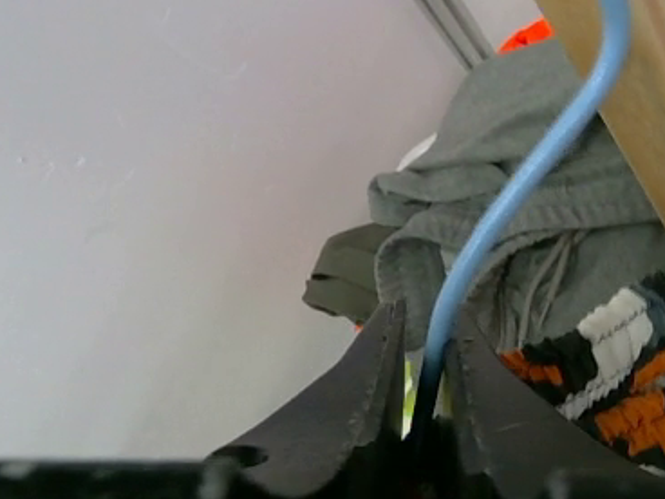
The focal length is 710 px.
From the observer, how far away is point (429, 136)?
2.695 feet

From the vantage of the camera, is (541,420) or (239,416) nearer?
(541,420)

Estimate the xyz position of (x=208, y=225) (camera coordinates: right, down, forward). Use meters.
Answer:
(-0.114, -0.024, 0.667)

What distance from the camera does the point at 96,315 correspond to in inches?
24.02

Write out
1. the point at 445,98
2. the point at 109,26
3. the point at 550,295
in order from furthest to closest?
the point at 445,98, the point at 109,26, the point at 550,295

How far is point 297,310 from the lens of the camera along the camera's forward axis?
746 mm

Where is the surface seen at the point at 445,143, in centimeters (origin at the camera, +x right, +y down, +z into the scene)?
(9.0, -8.6, 55.3)

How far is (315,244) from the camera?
29.52 inches

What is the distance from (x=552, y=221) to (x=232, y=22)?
372 millimetres

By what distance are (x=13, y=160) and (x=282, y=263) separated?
0.267 metres

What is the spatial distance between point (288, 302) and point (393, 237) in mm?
265

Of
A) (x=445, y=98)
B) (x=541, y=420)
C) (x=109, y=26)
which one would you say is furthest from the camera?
(x=445, y=98)

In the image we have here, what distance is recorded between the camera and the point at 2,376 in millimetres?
569

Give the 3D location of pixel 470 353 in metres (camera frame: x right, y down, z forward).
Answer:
(0.022, 0.016, 0.108)

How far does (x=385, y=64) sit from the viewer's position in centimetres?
76.9

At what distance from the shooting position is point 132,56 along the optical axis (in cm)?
60.1

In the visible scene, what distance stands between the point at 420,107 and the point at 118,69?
350 mm

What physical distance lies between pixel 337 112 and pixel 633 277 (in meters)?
0.410

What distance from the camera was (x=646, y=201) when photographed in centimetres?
41.3

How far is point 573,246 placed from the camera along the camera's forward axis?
43.6 cm

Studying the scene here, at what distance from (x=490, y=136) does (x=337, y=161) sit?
299 mm

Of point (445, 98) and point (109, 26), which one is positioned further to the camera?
point (445, 98)

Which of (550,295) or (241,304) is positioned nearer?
(550,295)
